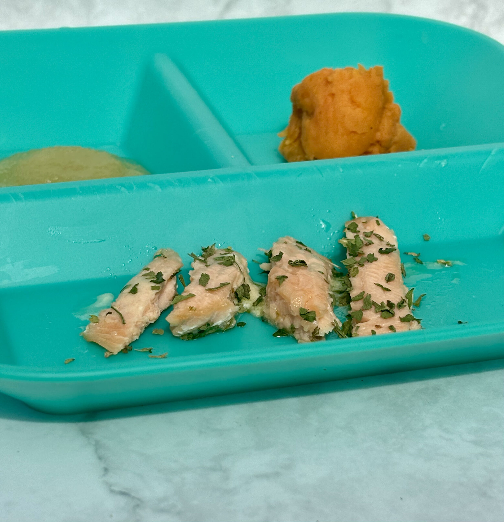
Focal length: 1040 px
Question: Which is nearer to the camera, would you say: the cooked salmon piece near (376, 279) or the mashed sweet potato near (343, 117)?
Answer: cooked salmon piece

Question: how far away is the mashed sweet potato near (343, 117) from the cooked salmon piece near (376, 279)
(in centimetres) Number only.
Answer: 8.5

